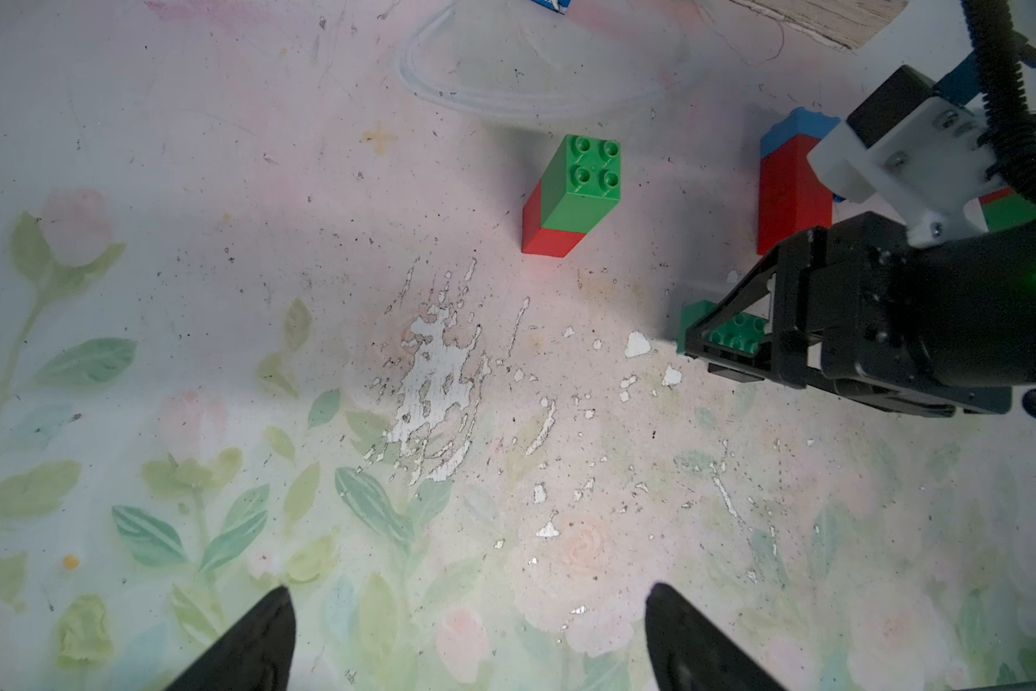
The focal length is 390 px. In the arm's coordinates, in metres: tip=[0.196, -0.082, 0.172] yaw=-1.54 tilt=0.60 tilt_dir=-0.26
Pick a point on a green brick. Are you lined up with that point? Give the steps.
Green brick: pixel (580, 183)
Where the gripper would land if lowered straight down: (421, 479)
Gap right in the picture: about 0.075 m
Gap up in the picture: about 0.152 m
Picture right, in the arm's axes = (cos(yaw), sin(yaw)) = (cos(-1.54), sin(-1.54)) = (0.031, -1.000)
Picture up, in the arm's axes = (-sin(yaw), cos(yaw)) = (1.000, 0.031)
Move = gap right * picture right + gap up * picture up = 0.075 * (0.031, -1.000) + 0.152 * (1.000, 0.031) = (0.154, -0.070) m
New position = tip + move = (0.196, -0.082) + (0.154, -0.070) = (0.350, -0.152) m
Length of the move = sqrt(0.154^2 + (-0.070)^2) = 0.169 m
Lined up (within 0.02 m)? 0.169 >= 0.02, so no
